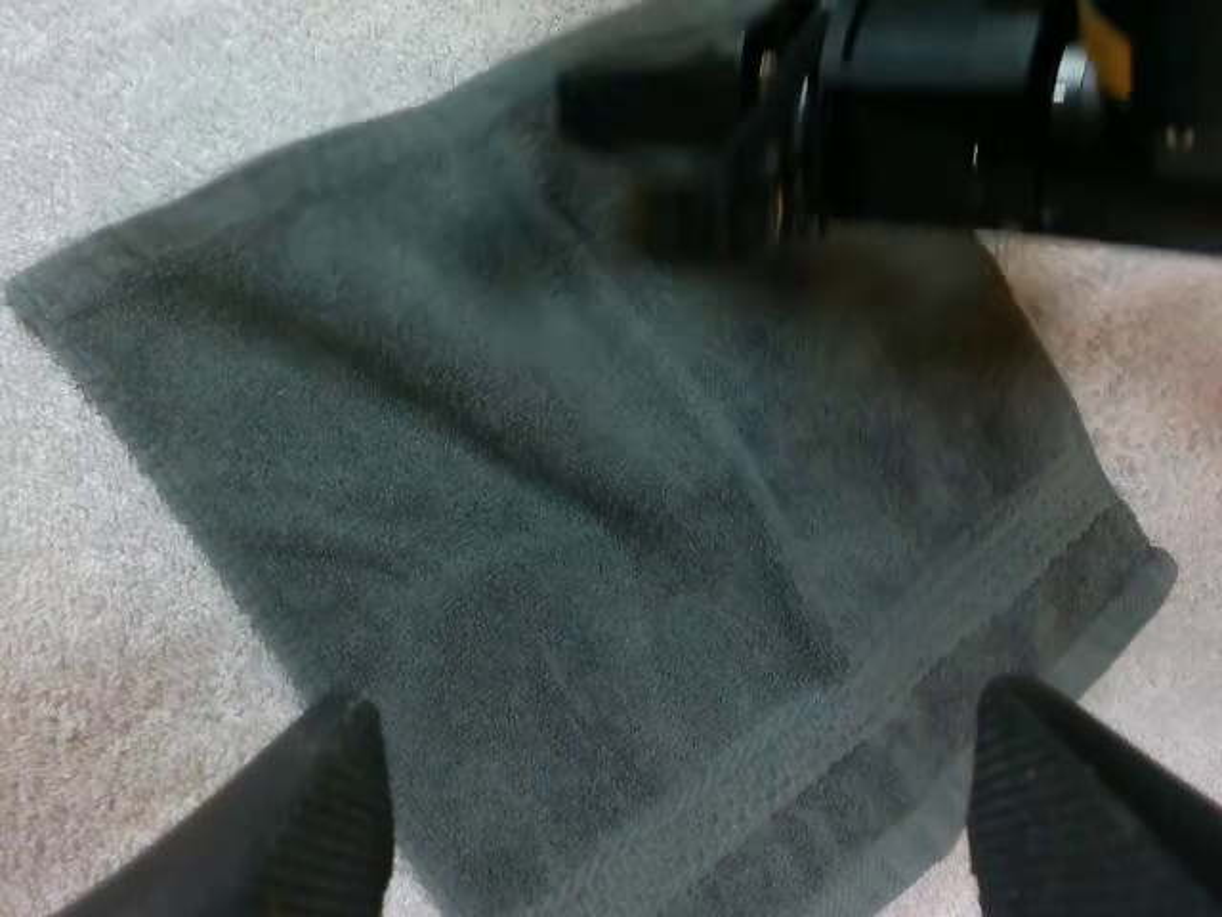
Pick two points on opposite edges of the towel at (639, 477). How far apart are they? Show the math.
Actual span ~ 28.2 cm
Edges: (385, 119), (918, 869)
Span in pixels = sqrt((918 - 385)**2 + (869 - 119)**2) = 920 px
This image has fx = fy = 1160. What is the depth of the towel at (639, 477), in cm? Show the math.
Depth = focal length * actual span / span in pixels = 1160 * 28.2 / 920 = 35.6 cm
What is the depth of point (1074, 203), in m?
0.262
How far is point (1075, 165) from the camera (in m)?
0.256
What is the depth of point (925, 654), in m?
0.384
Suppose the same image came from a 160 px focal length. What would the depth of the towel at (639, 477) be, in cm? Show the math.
Depth = focal length * actual span / span in pixels = 160 * 28.2 / 920 = 4.9 cm
